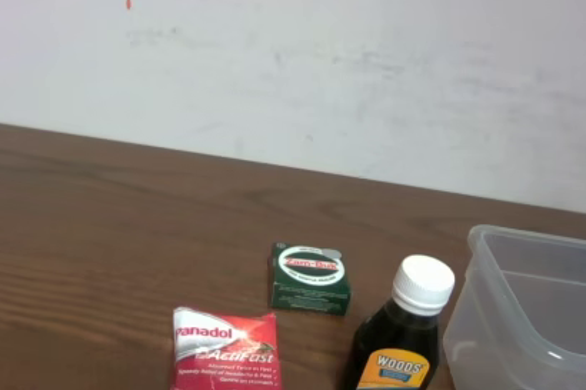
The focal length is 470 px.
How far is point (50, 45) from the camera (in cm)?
54.7
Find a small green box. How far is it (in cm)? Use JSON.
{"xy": [310, 283], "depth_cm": 36.8}
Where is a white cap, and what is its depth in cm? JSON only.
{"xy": [425, 280], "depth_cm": 23.9}
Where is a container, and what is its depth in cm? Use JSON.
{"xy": [583, 315], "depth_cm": 35.7}
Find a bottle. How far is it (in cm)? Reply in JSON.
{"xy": [392, 362], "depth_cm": 26.5}
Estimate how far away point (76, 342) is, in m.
0.318
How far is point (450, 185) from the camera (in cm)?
61.2
